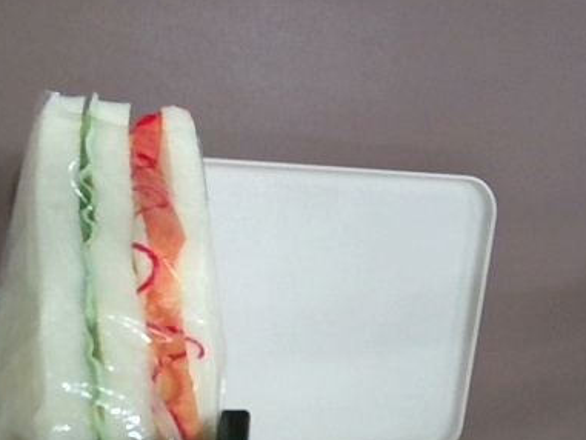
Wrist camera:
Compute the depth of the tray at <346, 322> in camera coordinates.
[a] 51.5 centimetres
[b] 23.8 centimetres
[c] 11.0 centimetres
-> a
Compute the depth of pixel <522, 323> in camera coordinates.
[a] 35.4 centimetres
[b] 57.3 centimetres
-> b
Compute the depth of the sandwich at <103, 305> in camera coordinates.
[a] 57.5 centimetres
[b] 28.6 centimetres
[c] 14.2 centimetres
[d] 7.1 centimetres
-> c
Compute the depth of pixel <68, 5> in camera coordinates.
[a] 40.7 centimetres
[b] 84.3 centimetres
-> a
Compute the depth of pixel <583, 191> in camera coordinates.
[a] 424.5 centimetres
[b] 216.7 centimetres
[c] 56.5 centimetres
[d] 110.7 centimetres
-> c
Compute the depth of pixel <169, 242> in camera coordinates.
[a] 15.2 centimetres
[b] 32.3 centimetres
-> a
